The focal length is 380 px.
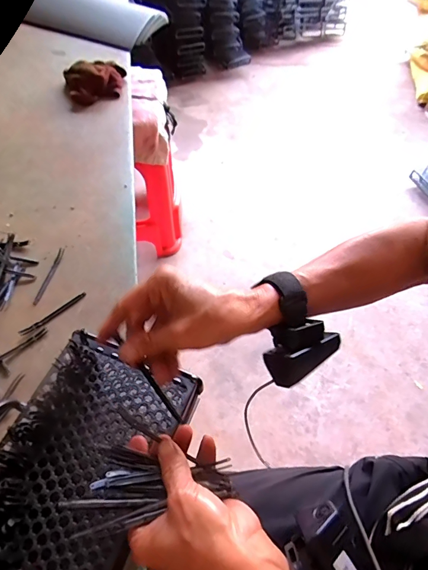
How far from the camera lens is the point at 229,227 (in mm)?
1374

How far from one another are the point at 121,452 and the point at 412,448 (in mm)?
964

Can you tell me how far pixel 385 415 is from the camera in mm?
1036

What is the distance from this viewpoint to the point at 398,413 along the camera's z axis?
103.9cm

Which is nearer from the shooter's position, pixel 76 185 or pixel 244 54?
pixel 76 185

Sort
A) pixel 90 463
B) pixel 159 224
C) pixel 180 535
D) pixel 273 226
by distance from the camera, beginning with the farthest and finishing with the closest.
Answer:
1. pixel 273 226
2. pixel 159 224
3. pixel 90 463
4. pixel 180 535

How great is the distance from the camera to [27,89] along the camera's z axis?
79.5cm

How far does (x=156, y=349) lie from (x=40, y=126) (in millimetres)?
632

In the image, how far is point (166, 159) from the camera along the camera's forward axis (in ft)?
3.388

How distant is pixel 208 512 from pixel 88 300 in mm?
348

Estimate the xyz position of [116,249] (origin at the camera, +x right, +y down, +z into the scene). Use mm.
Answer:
(-148, -53, 573)

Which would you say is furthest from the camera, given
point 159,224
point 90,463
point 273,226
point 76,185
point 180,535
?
point 273,226

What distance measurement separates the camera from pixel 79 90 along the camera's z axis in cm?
74.9

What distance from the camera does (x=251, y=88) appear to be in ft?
5.773

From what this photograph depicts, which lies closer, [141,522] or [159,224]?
[141,522]

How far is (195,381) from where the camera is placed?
1.240 feet

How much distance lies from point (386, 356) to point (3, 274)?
1.028 metres

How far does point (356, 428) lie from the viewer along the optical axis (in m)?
1.016

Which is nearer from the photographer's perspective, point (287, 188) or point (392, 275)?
point (392, 275)

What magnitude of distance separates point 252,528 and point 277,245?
1187 mm

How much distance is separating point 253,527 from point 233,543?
0.100ft

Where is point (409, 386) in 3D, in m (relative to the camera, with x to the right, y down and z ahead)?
(0.556, 0.290, 1.078)

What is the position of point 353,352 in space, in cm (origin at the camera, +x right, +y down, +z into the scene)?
(41.8, 20.4, 113.8)
